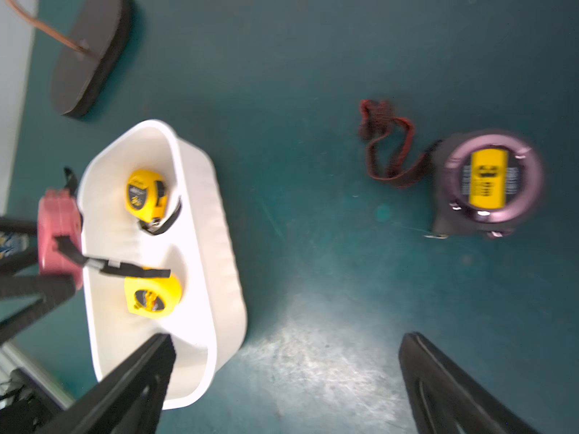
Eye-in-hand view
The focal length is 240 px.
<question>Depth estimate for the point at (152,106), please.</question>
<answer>Approximately 34.0 cm.</answer>
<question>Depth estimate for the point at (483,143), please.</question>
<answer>Approximately 15.9 cm.</answer>
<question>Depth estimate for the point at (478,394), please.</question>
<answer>Approximately 6.5 cm.</answer>
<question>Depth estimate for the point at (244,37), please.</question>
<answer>Approximately 28.4 cm.</answer>
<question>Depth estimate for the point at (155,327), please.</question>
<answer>Approximately 30.4 cm.</answer>
